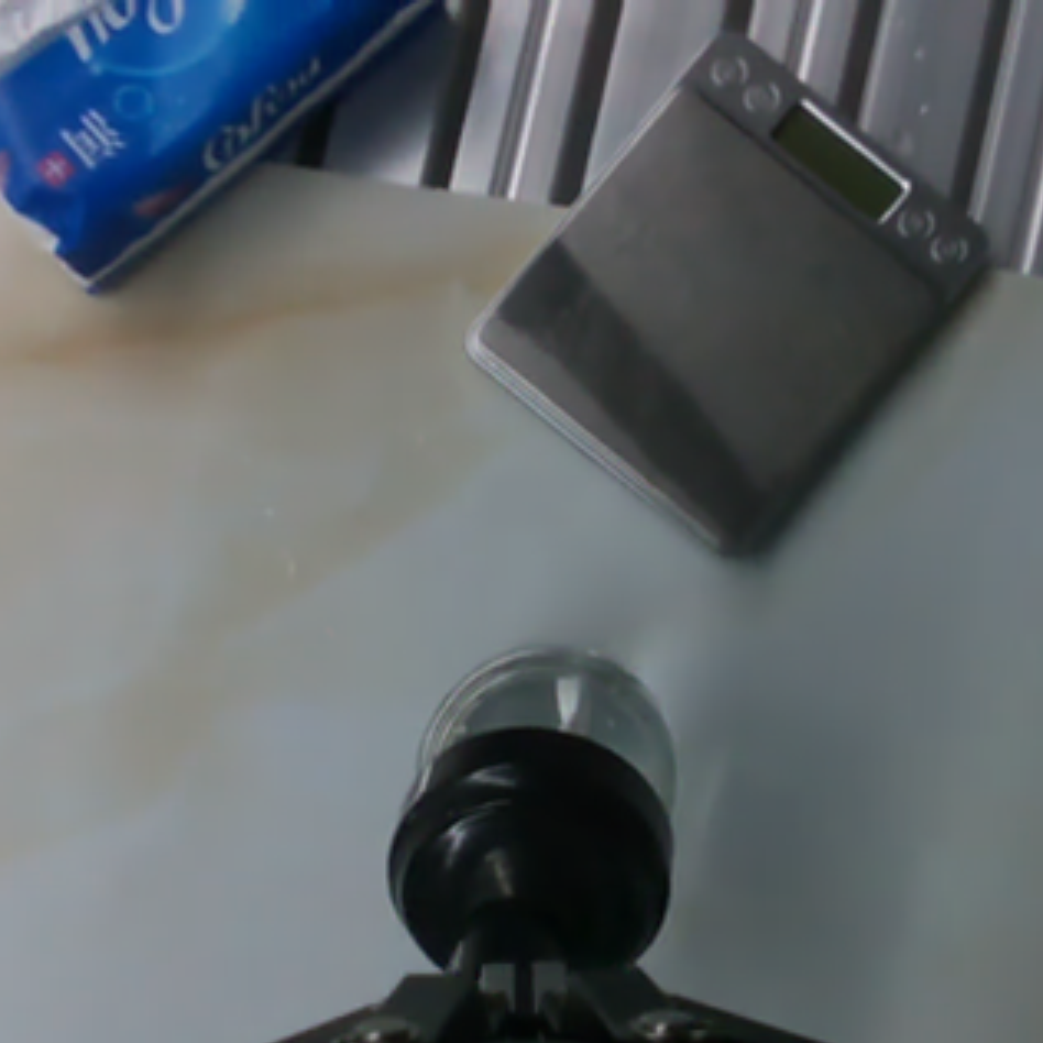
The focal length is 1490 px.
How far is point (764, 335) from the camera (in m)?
0.438
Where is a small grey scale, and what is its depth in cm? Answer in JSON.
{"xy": [750, 278], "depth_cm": 43.9}
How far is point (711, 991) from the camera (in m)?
0.437
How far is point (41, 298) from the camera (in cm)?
45.4
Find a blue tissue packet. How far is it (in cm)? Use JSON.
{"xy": [120, 127], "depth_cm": 41.2}
